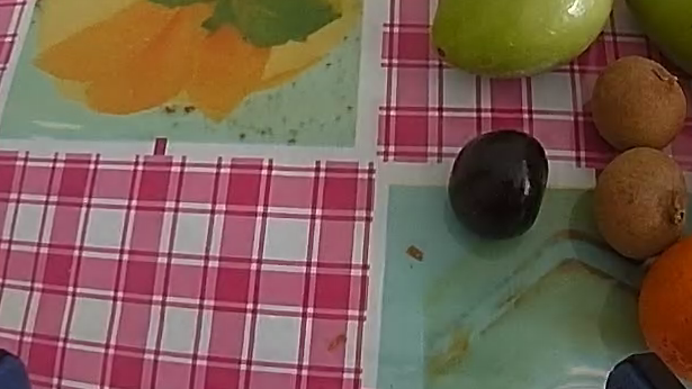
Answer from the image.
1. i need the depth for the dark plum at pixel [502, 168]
About 6.2 inches.
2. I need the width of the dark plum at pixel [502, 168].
About 0.9 inches.
